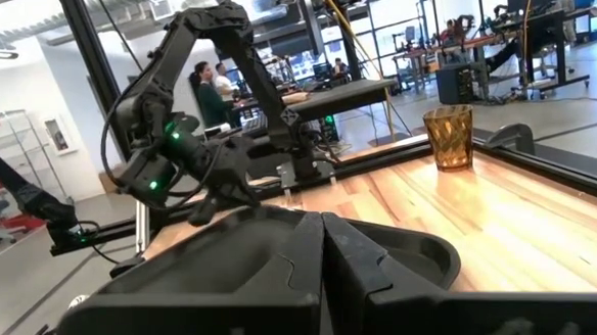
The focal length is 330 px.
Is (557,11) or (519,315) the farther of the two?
(557,11)

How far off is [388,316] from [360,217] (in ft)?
1.700

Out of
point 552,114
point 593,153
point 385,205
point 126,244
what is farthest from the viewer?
point 552,114

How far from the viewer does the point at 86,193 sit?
200.65 inches

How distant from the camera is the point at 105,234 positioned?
78.0cm

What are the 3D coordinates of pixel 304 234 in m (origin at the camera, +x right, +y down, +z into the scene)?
(0.001, 0.017, 0.086)

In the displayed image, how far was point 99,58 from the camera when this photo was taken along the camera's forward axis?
68.8cm

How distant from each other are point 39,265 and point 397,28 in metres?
5.114

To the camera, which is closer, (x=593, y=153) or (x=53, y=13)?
(x=593, y=153)

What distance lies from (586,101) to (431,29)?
2.082 m

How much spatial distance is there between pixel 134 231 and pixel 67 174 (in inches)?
205.19

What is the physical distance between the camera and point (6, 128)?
4.499 meters

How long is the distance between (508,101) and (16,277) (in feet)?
18.249

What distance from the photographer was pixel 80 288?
8.060 feet

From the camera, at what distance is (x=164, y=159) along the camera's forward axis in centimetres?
50.0

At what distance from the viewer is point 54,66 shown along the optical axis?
15.181ft

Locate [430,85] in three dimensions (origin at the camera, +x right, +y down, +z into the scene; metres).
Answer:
(1.949, -1.212, 4.898)

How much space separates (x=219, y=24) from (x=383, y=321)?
2.046ft

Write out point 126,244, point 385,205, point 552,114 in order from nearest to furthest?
point 385,205
point 126,244
point 552,114

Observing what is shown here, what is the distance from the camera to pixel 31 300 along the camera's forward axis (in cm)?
245.2

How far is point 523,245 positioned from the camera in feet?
1.272

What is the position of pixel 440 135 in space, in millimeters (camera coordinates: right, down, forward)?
(270, -62, 636)

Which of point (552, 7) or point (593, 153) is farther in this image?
point (552, 7)
